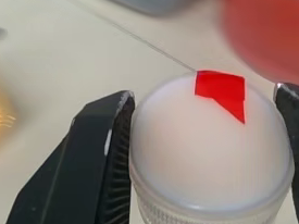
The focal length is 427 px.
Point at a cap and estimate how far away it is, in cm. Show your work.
Position in the image: (210, 163)
Opposite edges: (131, 165), (294, 165)
Span in pixels = 294 - 131 = 163 px
Real span ≈ 3.3 cm
Depth = focal length × real span / span in pixels = 427 × 3.3 / 163 = 8.6 cm
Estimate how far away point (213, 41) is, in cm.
33.8
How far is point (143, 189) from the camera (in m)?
0.08
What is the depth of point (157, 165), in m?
0.08
